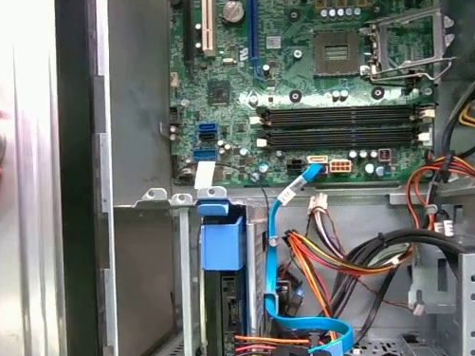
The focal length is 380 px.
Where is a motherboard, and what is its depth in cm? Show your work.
Pixel: (332, 74)
Edges: (171, 87), (434, 87)
Apparent size = 434 - 171 = 263 px
Physical size ~ 24.3 cm
Distance = focal length * physical size / apparent size = 380 * 24.3 / 263 = 35.1 cm
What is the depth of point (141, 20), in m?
0.306
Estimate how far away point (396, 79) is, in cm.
33.5
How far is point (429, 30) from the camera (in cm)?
33.2
